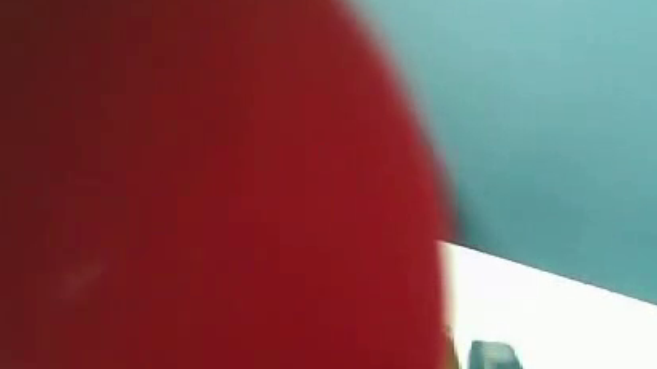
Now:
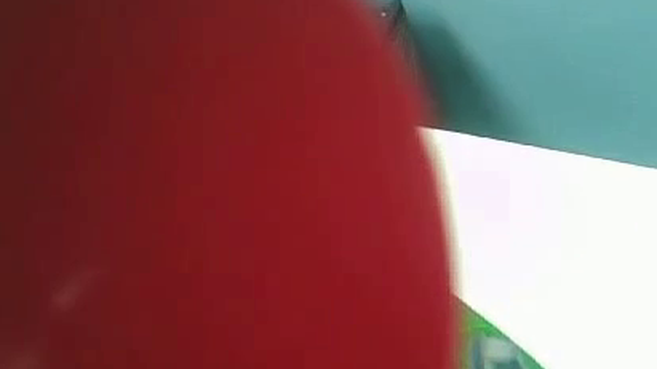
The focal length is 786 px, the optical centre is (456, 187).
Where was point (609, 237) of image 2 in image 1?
[522, 351]
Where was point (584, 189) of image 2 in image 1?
[503, 297]
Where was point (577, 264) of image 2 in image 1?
out of view
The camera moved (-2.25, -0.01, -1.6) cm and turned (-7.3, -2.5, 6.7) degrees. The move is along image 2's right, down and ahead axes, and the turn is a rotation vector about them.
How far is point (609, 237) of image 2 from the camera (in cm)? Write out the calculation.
In image 1: (522, 351)
Lens distortion: small
Corrected for the turn = (522, 351) rotated by (7.3, 2.5, -6.7) degrees = (568, 239)
Parallax in x = 568 − 609 = -41 px
Pixels from centre = 568 − 456 = 112 px
Depth = (focal length × move right − pixels from centre × move ahead) / parallax = (786 × (-2.25) − 112 × (-1.6)) / (-41) = (-1768.5 − (-179.2)) / (-41) = -1589.3 / (-41) = 38.8 cm
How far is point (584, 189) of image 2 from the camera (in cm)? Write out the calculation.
In image 1: (503, 297)
Lens distortion: small
Corrected for the turn = (503, 297) rotated by (7.3, 2.5, -6.7) degrees = (544, 188)
Parallax in x = 544 − 584 = -40 px
Pixels from centre = 544 − 456 = 88 px
Depth = (focal length × move right − pixels from centre × move ahead) / parallax = (786 × (-2.25) − 88 × (-1.6)) / (-40) = (-1768.5 − (-140.8)) / (-40) = -1627.7 / (-40) = 40.7 cm
